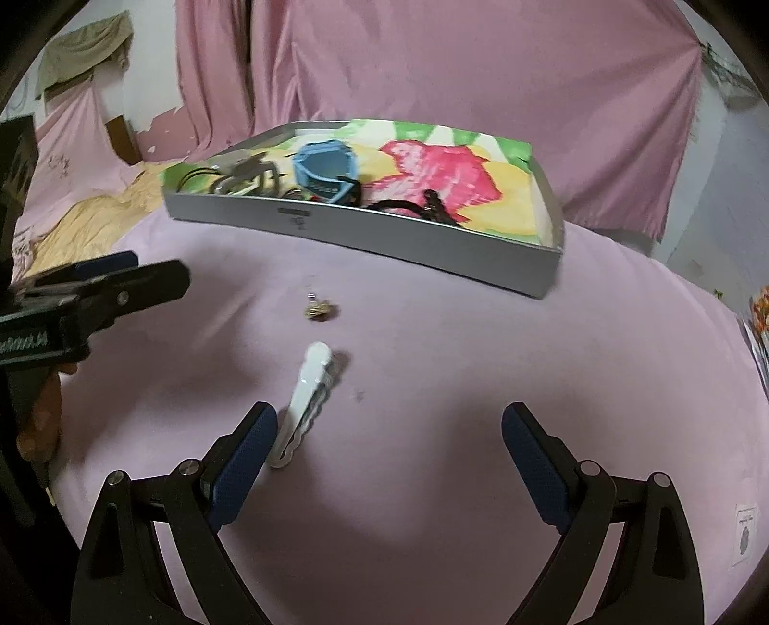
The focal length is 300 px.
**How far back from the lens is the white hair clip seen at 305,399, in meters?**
0.120 meters.

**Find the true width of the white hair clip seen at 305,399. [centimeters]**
Close to 1.3 centimeters.

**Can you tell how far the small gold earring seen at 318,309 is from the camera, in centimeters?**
Looks like 15.1 centimeters.

